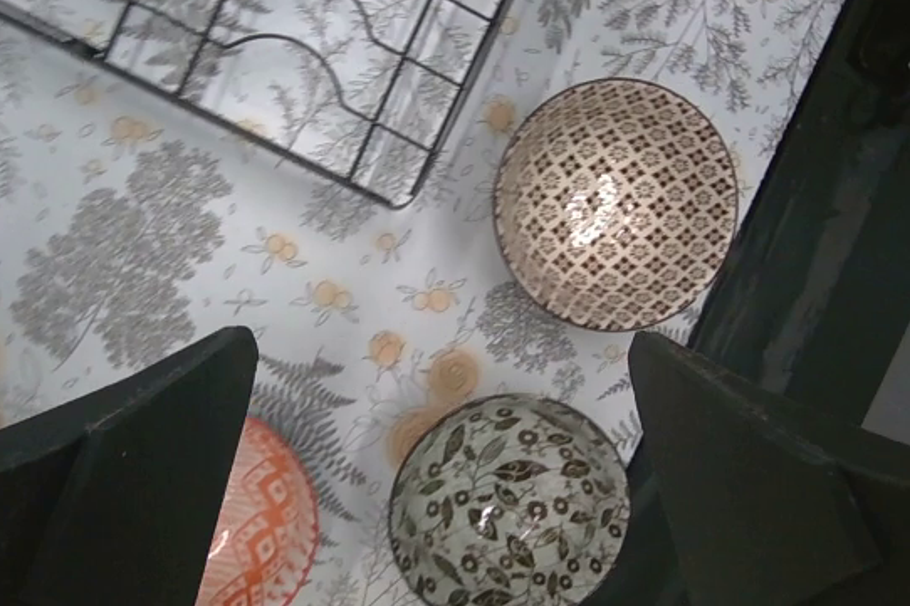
Set the gripper width for the brown-patterned bowl at (511, 496): how wide is it, in m? Answer in a sentence.
I'd estimate 0.116 meters.
What's the range from the camera to the rack, in m? Tell me briefly.
Roughly 0.338 meters.
I'm wondering how far the brown-patterned bowl at (511, 496) is from the rack at (313, 0). (in m) Tell me briefly.
Straight line: 0.279 meters.
I'd like the distance from the camera to the red-patterned bowl at (264, 543). (in m) Answer in a sentence.
That's 0.336 meters.
I want to know how far the brown-patterned bowl at (511, 496) is from the camera. (in m) Answer in a sentence.
I'd say 0.350 meters.
